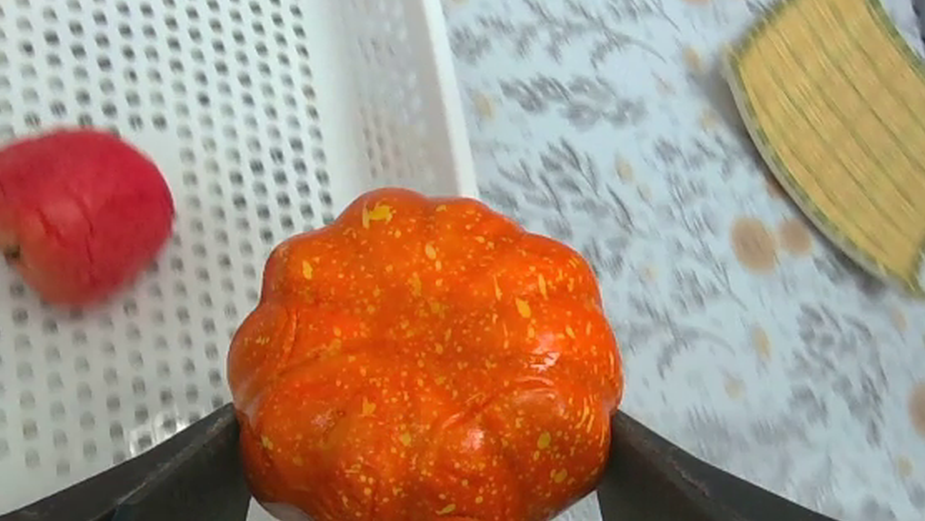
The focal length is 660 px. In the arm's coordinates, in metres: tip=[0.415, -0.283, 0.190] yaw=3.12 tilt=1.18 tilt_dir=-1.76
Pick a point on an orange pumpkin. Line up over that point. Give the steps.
Orange pumpkin: pixel (426, 378)
Where the gripper would land: (423, 422)
Offset right in the image: about -0.012 m
Offset up in the image: about 0.003 m
Image right, in the arm's axes = (cos(yaw), sin(yaw)) = (cos(3.12), sin(3.12)) = (-1.000, 0.022)
Image up, in the arm's axes = (-sin(yaw), cos(yaw)) = (-0.022, -1.000)
Move = offset right * image right + offset up * image up = -0.012 * (-1.000, 0.022) + 0.003 * (-0.022, -1.000) = (0.012, -0.003) m
Goal = tip + move = (0.415, -0.283) + (0.012, -0.003) = (0.427, -0.286) m
Distance to move = sqrt(0.012^2 + (-0.003)^2) = 0.012 m
Lined up to begin with (within 0.02 m)? 0.012 < 0.02, so yes
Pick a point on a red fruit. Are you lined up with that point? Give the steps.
Red fruit: pixel (70, 203)
Where the gripper would land: (423, 422)
Offset right in the image: about -0.095 m
Offset up in the image: about 0.086 m
Image right, in the arm's axes = (cos(yaw), sin(yaw)) = (cos(3.12), sin(3.12)) = (-1.000, 0.022)
Image up, in the arm's axes = (-sin(yaw), cos(yaw)) = (-0.022, -1.000)
Move = offset right * image right + offset up * image up = -0.095 * (-1.000, 0.022) + 0.086 * (-0.022, -1.000) = (0.093, -0.088) m
Goal = tip + move = (0.415, -0.283) + (0.093, -0.088) = (0.508, -0.371) m
Distance to move = sqrt(0.093^2 + (-0.088)^2) = 0.128 m
Lined up (within 0.02 m)? 0.128 >= 0.02, so no
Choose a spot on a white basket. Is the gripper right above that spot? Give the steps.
White basket: pixel (278, 70)
Where the gripper would land: (423, 422)
Offset right in the image: about -0.020 m
Offset up in the image: about 0.203 m
Image right, in the arm's axes = (cos(yaw), sin(yaw)) = (cos(3.12), sin(3.12)) = (-1.000, 0.022)
Image up, in the arm's axes = (-sin(yaw), cos(yaw)) = (-0.022, -1.000)
Move = offset right * image right + offset up * image up = -0.020 * (-1.000, 0.022) + 0.203 * (-0.022, -1.000) = (0.016, -0.203) m
Goal = tip + move = (0.415, -0.283) + (0.016, -0.203) = (0.431, -0.486) m
Distance to move = sqrt(0.016^2 + (-0.203)^2) = 0.204 m
Lined up (within 0.02 m)? 0.204 >= 0.02, so no
